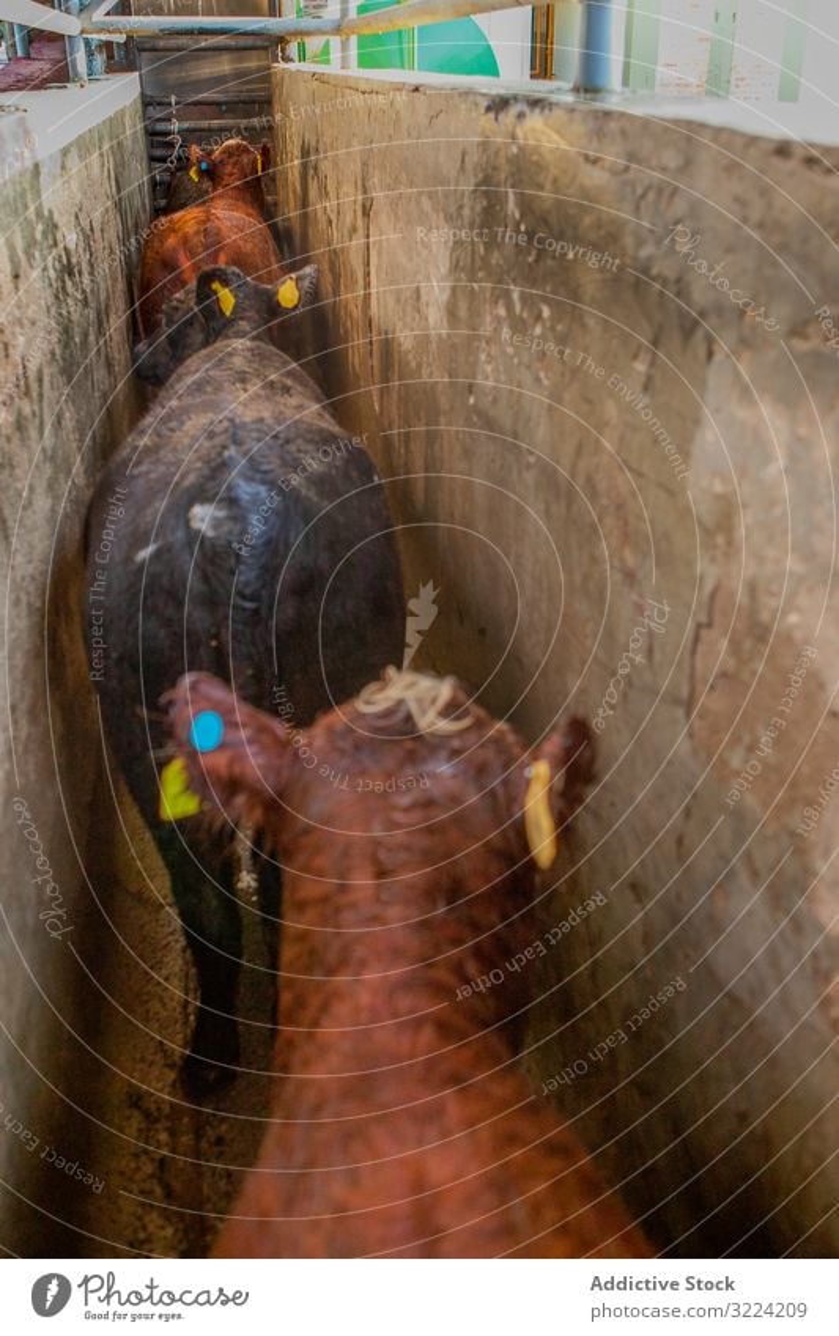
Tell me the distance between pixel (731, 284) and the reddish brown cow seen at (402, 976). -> 519 millimeters or so.
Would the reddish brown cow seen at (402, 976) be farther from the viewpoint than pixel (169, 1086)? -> no
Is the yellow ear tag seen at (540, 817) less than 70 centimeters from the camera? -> no
